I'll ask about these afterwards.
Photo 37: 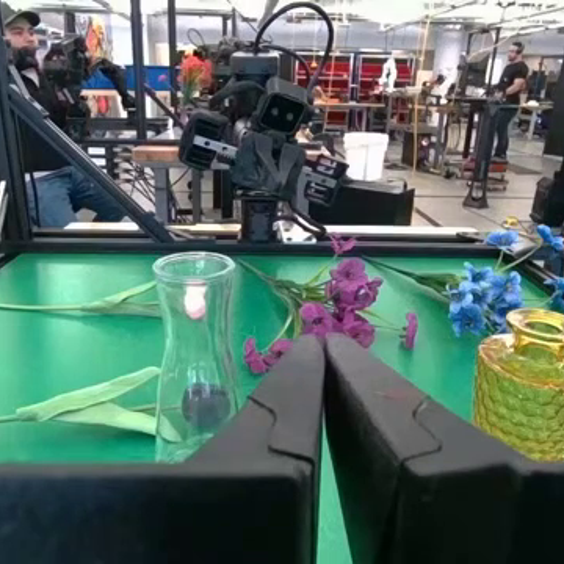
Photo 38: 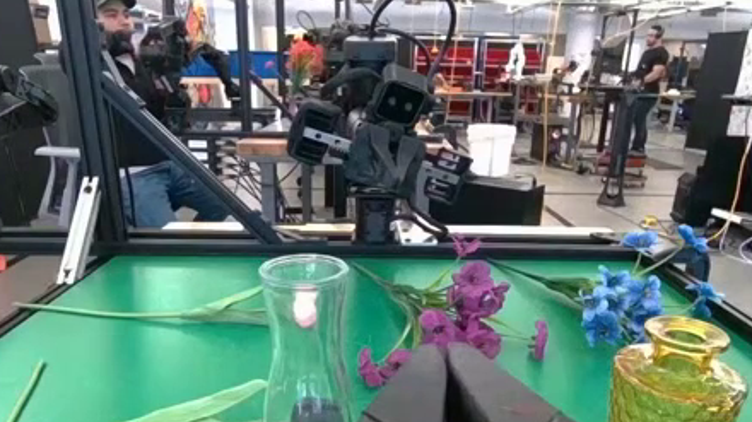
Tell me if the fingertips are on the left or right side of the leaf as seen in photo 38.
Right
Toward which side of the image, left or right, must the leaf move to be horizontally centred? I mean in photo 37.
Right
